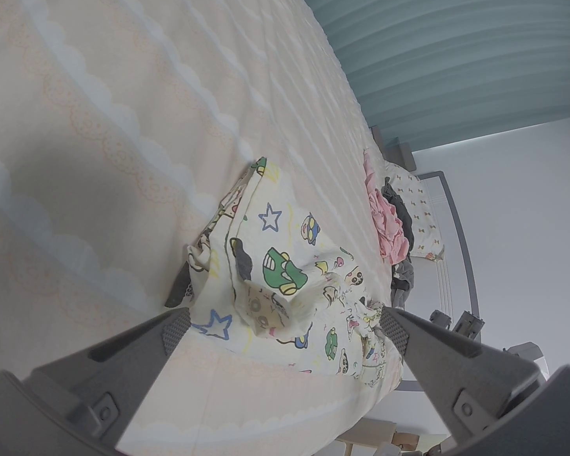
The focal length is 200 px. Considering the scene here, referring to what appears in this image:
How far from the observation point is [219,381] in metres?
0.127

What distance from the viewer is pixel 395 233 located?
0.678 meters

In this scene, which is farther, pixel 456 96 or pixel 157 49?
pixel 456 96

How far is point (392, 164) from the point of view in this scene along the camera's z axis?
1262mm

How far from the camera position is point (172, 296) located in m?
0.113

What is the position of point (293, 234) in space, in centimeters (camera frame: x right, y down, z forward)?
(0.8, 0.6, 20.3)

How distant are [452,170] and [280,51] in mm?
1693

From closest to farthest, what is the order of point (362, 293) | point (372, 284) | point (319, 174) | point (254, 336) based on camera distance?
point (254, 336), point (319, 174), point (362, 293), point (372, 284)

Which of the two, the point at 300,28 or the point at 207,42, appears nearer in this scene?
the point at 207,42

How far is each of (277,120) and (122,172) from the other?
0.206 metres

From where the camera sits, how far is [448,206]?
1.194 meters

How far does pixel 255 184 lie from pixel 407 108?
1695mm

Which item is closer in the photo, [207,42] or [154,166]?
[154,166]

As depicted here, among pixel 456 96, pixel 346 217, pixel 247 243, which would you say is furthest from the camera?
pixel 456 96

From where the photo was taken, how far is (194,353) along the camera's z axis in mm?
117

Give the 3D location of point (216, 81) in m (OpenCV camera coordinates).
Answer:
(-0.066, -0.140, 0.161)

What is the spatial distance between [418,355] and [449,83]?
5.822 ft

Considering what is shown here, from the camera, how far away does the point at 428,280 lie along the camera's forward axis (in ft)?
3.483

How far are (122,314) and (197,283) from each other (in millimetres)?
45

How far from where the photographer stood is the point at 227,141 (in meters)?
0.168

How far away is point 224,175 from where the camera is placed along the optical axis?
0.162 m

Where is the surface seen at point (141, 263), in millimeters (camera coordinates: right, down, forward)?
(-81, 21, 100)

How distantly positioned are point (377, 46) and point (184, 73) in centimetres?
142.5
